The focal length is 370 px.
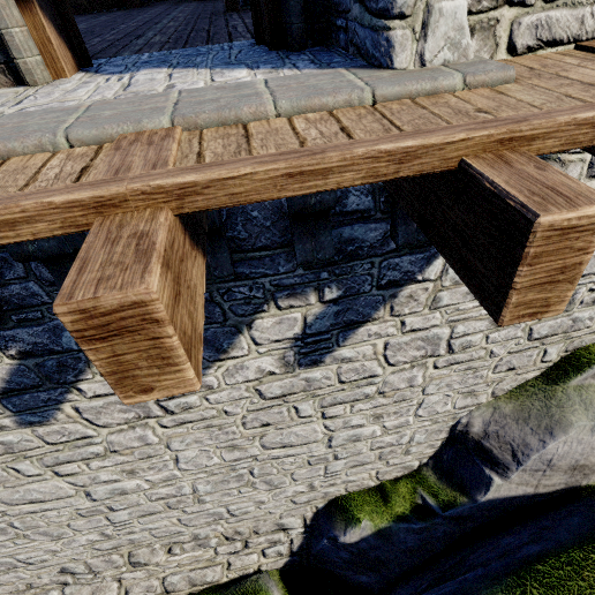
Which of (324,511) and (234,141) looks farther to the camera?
(324,511)

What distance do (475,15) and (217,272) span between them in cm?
249

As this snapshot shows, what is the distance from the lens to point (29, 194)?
143 centimetres

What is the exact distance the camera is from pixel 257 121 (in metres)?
1.95

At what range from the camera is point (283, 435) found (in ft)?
17.2

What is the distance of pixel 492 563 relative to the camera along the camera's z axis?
5244mm

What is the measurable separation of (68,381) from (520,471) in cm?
633

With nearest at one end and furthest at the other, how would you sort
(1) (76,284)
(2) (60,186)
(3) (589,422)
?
1. (1) (76,284)
2. (2) (60,186)
3. (3) (589,422)

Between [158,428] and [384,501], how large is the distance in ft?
14.8

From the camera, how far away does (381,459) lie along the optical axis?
6.34 metres

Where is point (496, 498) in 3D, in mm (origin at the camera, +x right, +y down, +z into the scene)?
(3324, 3349, 6083)

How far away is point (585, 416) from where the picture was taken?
5034 mm

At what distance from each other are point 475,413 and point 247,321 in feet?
13.7

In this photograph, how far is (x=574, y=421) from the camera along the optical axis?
16.6 ft

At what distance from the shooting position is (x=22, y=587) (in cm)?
717

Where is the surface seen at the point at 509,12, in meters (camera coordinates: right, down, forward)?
(1.37, -1.84, 2.30)

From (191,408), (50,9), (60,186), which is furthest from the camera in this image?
(191,408)

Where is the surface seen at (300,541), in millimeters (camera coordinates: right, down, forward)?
(72, 5037, 7704)

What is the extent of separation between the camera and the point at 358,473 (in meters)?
6.54

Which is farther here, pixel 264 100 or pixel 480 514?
pixel 480 514

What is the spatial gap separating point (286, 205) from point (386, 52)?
1.23 metres

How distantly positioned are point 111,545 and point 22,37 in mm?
7539

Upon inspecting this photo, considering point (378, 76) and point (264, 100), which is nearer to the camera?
point (264, 100)
